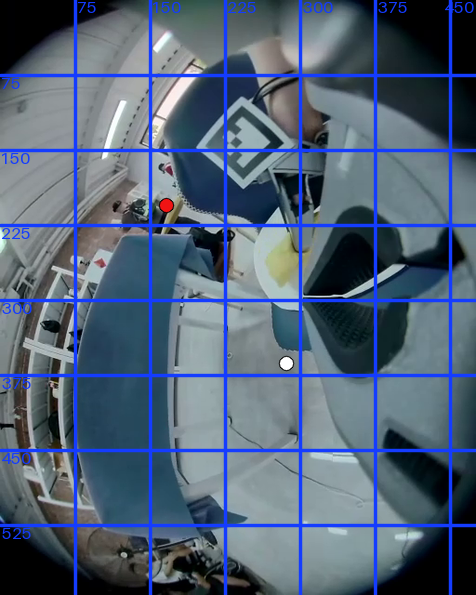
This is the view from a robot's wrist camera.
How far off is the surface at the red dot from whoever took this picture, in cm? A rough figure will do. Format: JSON {"estimate_cm": 349}
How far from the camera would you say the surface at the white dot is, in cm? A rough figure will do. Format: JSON {"estimate_cm": 67}
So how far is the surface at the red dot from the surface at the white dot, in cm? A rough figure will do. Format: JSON {"estimate_cm": 476}
